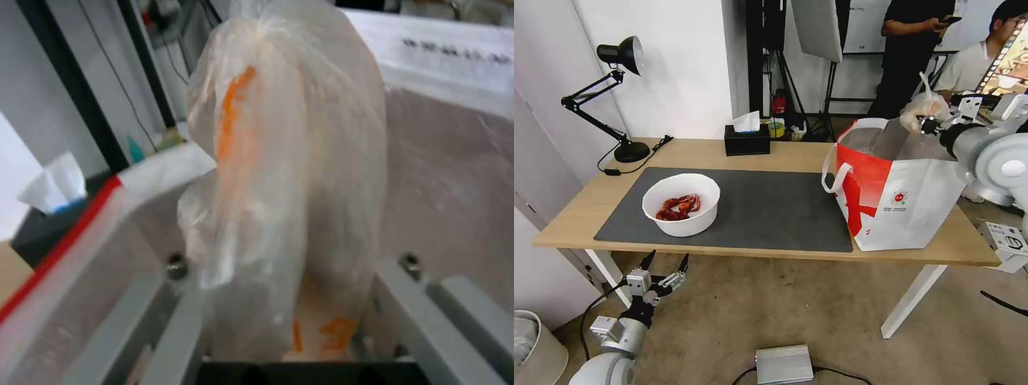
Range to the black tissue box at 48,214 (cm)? 60.2 cm
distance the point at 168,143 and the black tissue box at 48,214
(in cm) 51.6 cm
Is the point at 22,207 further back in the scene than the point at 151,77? no
